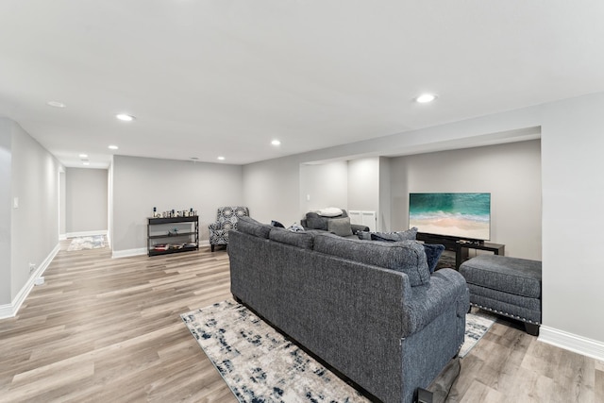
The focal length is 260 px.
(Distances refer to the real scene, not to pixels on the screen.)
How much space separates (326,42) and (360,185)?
4.87 metres

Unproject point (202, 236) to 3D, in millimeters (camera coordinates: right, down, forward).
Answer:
(-2668, 936, 7000)

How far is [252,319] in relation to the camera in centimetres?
289

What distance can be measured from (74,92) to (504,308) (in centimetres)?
461

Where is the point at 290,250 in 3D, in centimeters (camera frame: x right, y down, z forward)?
(-10, 44, 232)

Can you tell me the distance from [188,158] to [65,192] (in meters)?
5.05

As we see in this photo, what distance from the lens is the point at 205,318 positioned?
2900 mm

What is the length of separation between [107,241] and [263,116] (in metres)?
7.21

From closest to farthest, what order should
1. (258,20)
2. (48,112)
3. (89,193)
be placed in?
(258,20) → (48,112) → (89,193)

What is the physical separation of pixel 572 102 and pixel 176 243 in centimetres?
718

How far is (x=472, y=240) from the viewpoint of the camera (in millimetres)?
4391

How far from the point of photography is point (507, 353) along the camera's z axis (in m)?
2.29

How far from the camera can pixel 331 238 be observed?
6.81 ft

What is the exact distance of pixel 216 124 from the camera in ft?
10.7

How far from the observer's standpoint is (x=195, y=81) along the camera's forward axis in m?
2.03

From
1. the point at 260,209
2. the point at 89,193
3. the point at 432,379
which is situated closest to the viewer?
the point at 432,379

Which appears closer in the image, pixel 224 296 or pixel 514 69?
pixel 514 69

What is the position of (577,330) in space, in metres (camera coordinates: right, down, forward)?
(2.46, 1.16, 2.34)

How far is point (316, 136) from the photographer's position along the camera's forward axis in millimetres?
3932

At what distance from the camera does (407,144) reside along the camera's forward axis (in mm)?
3623

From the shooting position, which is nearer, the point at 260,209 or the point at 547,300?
the point at 547,300

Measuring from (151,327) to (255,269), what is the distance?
122cm

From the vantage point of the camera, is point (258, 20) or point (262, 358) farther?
point (262, 358)
